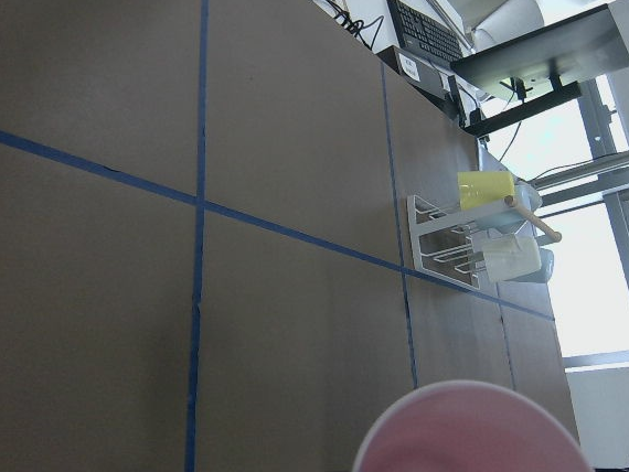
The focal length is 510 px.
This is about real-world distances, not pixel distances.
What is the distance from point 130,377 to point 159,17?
0.36 meters

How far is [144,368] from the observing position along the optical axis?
1.378 feet

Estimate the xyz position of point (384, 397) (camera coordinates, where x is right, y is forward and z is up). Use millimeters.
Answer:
(92, 677, -212)

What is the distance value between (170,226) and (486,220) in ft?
1.87

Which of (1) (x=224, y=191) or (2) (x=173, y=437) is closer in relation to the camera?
(2) (x=173, y=437)

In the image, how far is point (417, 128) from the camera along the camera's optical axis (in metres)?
0.99

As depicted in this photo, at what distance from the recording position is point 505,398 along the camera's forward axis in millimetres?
212

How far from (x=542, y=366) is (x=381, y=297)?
694 millimetres

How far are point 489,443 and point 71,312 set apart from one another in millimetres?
305

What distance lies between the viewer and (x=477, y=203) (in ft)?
2.66

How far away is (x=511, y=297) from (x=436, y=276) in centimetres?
38.3

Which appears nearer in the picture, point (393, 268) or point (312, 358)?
point (312, 358)

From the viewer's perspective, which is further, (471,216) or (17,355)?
(471,216)

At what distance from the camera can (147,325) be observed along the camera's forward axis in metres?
0.43

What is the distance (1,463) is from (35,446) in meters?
0.02

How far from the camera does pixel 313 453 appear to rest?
55.0 centimetres

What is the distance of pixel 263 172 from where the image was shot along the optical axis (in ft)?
1.96

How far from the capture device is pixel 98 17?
0.47 metres

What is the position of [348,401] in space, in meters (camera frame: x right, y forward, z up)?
(0.040, 0.617, -0.199)

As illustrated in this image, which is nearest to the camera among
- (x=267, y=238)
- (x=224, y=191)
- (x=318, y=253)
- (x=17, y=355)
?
(x=17, y=355)

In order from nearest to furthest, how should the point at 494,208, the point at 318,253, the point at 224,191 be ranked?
1. the point at 224,191
2. the point at 318,253
3. the point at 494,208

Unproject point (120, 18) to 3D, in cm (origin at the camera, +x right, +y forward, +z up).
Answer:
(-18.5, 48.8, 20.9)

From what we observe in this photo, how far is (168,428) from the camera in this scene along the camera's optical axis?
42.5cm
